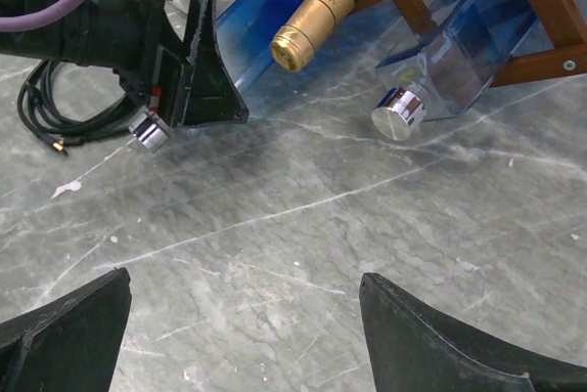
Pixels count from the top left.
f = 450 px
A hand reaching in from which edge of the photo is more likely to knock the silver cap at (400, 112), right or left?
right
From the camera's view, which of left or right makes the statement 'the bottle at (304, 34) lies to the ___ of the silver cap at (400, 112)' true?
left
